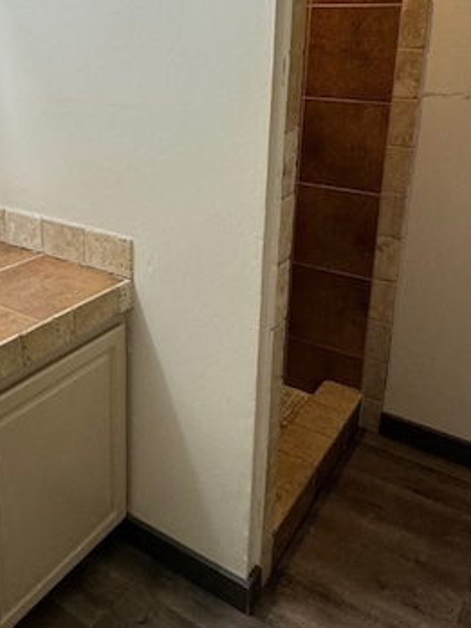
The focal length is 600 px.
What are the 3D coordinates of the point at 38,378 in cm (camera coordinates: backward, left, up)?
(-141, 46, -13)

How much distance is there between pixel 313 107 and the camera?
2259 mm

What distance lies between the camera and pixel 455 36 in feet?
6.16

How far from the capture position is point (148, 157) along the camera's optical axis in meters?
1.45

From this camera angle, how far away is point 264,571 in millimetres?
1829

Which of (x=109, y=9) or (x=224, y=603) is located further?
(x=224, y=603)

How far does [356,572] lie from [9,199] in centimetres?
150

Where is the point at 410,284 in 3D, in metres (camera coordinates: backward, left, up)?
(-2.26, -0.62, 0.14)

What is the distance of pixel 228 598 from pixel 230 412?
0.56 m

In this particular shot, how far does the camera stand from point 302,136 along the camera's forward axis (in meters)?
2.36

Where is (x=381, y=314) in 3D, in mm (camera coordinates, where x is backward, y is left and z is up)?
(-2343, -528, 29)

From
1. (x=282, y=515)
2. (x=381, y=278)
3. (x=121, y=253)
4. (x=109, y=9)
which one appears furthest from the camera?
(x=381, y=278)

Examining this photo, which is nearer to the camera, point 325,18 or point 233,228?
point 233,228

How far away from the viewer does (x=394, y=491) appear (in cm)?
226

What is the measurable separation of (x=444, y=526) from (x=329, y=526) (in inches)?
14.4

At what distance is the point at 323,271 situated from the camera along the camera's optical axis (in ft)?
8.12

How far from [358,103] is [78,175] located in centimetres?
113

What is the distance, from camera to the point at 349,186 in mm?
2293

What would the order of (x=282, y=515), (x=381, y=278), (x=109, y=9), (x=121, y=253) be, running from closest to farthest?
(x=109, y=9) → (x=121, y=253) → (x=282, y=515) → (x=381, y=278)

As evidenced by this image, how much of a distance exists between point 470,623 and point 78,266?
4.61ft

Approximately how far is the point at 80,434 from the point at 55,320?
352mm

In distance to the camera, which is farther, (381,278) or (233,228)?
(381,278)

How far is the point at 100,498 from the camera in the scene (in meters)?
1.77
